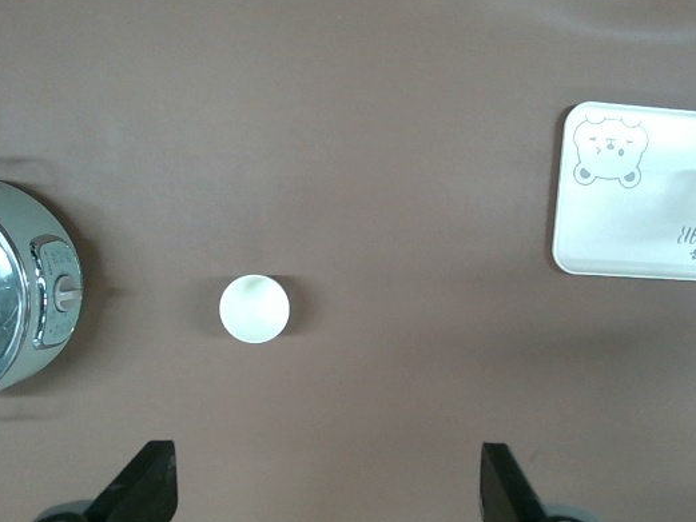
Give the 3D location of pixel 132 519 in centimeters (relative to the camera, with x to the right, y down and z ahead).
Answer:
(-5.1, 6.2, 12.2)

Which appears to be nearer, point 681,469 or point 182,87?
point 182,87

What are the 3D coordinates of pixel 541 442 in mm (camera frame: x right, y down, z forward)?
(267, 250, 697)

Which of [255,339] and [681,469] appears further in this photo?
[681,469]

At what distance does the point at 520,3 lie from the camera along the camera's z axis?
25.63 inches

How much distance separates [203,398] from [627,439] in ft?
1.912

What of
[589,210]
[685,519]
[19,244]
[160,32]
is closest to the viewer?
[19,244]

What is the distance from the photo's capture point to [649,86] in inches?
26.28

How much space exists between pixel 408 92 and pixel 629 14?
0.306 meters

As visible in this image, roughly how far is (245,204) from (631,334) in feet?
1.785

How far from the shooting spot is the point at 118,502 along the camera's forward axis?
0.115 m

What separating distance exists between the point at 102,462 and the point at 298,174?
44.9 centimetres

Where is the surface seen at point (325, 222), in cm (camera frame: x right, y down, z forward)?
(-2.8, -4.9, 65.8)

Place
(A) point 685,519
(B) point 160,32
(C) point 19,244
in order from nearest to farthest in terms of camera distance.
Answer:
(C) point 19,244 < (B) point 160,32 < (A) point 685,519

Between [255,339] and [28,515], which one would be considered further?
[28,515]

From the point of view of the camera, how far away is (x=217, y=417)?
2.195 ft

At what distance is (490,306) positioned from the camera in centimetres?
67.8

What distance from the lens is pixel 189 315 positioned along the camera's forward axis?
0.657 m

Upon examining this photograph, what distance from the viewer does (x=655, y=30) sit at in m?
0.663

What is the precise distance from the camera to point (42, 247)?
0.548m

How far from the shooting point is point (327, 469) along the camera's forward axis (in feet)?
2.239

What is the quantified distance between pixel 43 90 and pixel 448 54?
1.614 ft

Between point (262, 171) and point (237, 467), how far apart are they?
386 millimetres
